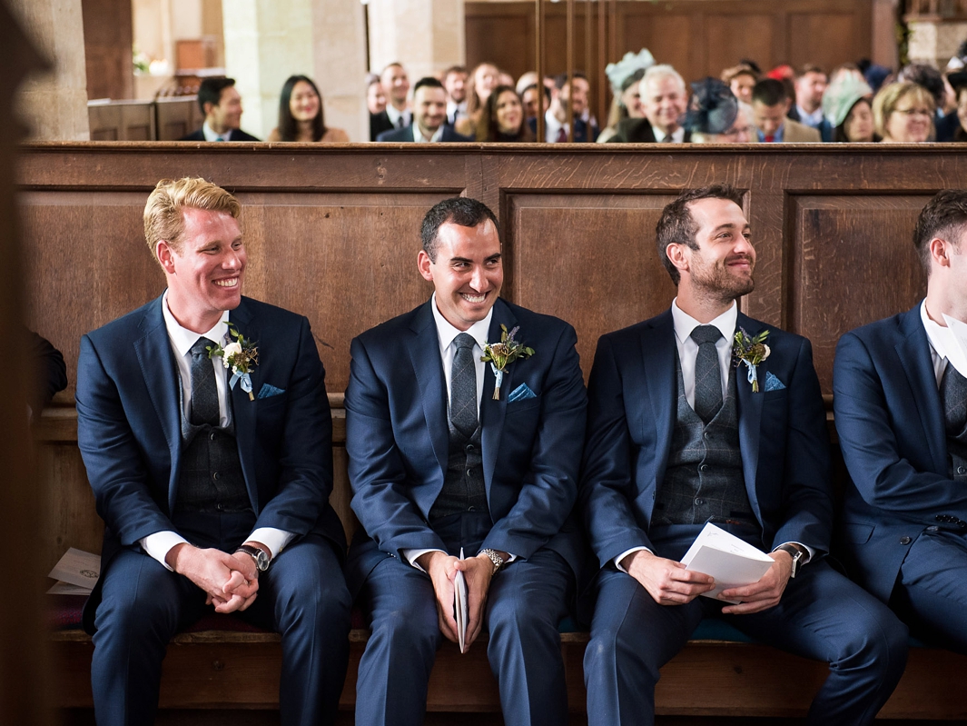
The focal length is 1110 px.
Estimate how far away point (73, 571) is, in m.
3.275
